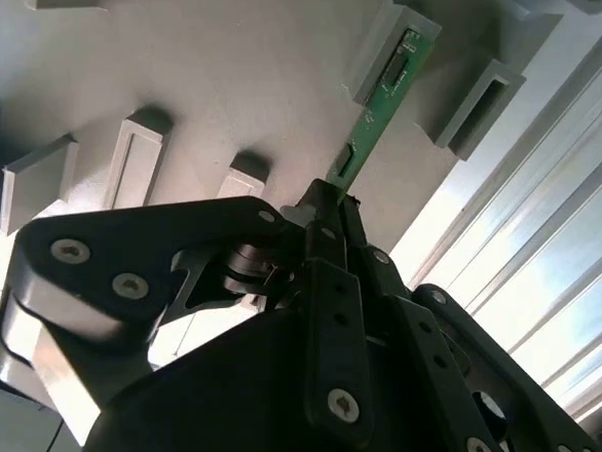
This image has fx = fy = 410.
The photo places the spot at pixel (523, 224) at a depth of twenty centimetres.
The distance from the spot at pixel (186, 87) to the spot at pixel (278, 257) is ten centimetres.
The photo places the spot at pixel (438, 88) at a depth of seventeen centimetres.
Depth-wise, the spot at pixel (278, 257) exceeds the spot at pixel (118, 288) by four centimetres.
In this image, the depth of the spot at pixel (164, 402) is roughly six centimetres.
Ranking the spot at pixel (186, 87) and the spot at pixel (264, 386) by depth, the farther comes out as the spot at pixel (186, 87).
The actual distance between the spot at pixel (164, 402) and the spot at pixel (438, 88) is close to fifteen centimetres.
